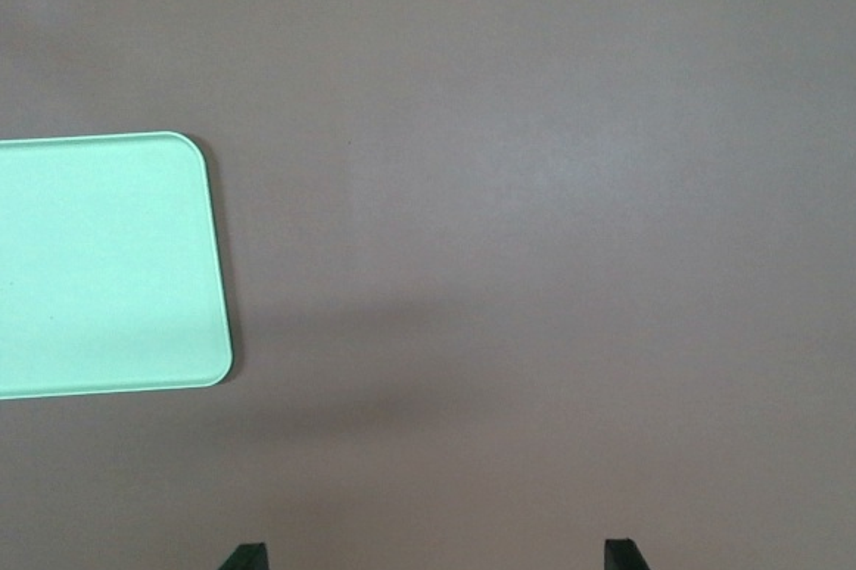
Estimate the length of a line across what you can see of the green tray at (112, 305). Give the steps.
Physical size: about 27.0 cm
Edges: (101, 135), (116, 391)
Size in the image = sqrt((116 - 101)^2 + (391 - 135)^2) = 256 px
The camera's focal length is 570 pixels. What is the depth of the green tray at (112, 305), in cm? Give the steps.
Depth = focal length * physical size / size in the image = 570 * 27.0 / 256 = 60.1 cm
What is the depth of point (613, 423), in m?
0.647
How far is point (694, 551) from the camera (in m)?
0.681
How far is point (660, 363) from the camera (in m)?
0.633
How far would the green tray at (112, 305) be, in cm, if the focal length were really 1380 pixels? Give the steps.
Depth = focal length * physical size / size in the image = 1380 * 27.0 / 256 = 145.5 cm
